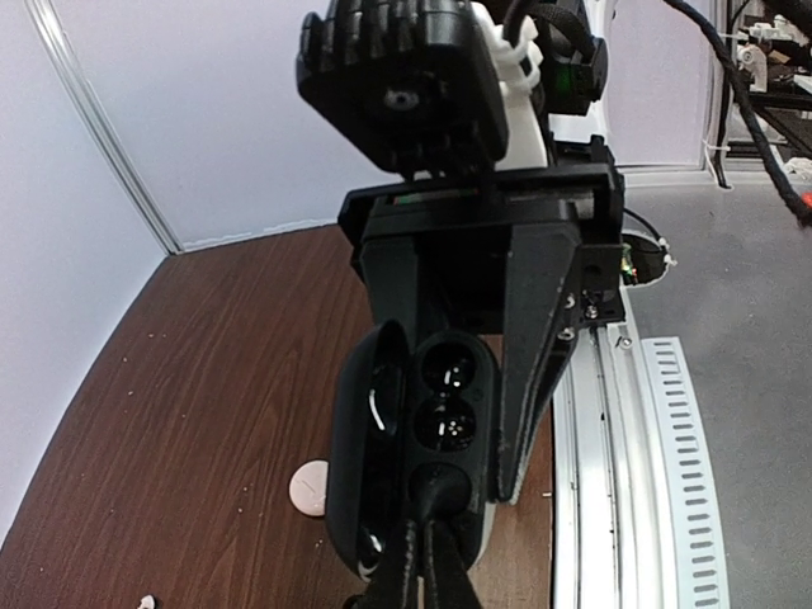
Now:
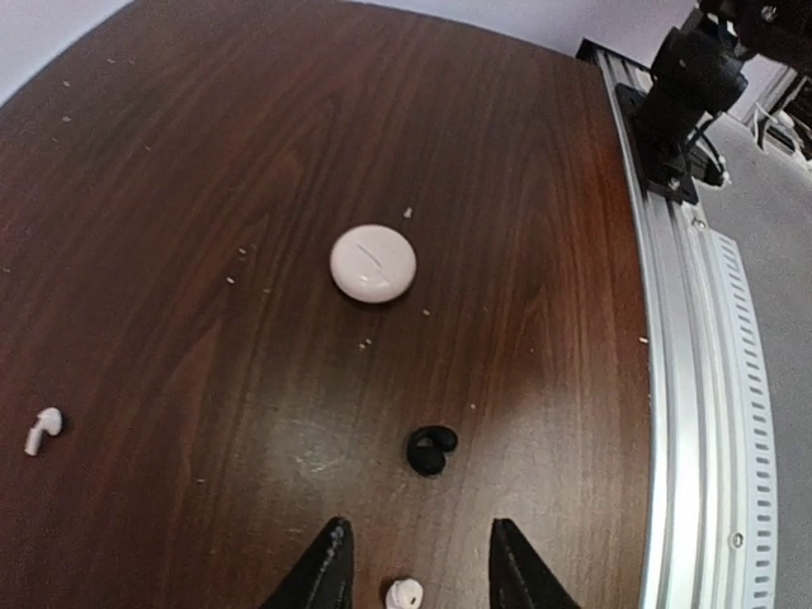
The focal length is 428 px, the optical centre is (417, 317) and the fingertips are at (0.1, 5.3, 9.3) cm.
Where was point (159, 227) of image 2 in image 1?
[197, 476]
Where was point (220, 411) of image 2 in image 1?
[239, 595]
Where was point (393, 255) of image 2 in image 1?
[321, 483]
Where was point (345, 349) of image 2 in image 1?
[307, 548]
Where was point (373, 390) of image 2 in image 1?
[324, 573]
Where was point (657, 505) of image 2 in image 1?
out of view
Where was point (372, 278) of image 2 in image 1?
[311, 501]
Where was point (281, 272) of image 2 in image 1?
[268, 500]
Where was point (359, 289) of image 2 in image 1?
[307, 508]
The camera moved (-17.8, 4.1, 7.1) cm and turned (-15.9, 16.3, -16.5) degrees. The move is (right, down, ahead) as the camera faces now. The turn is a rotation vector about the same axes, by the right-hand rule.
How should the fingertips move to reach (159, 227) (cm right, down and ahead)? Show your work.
Match in image 1: (197, 476)
Lens distortion: too large to triangulate
Estimated depth ≈ 24.9 cm
Right of the camera ≈ -17.4 cm
Down from the camera ≈ -6.1 cm
Offset = (right, down, depth) - fingertips = (-17.4, -6.1, 24.9) - (0.1, 5.3, 9.3) = (-17.5, -11.4, 15.6) cm
Between the fingers? no
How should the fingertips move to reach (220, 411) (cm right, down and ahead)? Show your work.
Match in image 1: (239, 595)
Lens distortion: too large to triangulate
Estimated depth ≈ 20.3 cm
Right of the camera ≈ -10.2 cm
Down from the camera ≈ 4.9 cm
Offset = (right, down, depth) - fingertips = (-10.2, 4.9, 20.3) - (0.1, 5.3, 9.3) = (-10.3, -0.4, 11.0) cm
Between the fingers? no
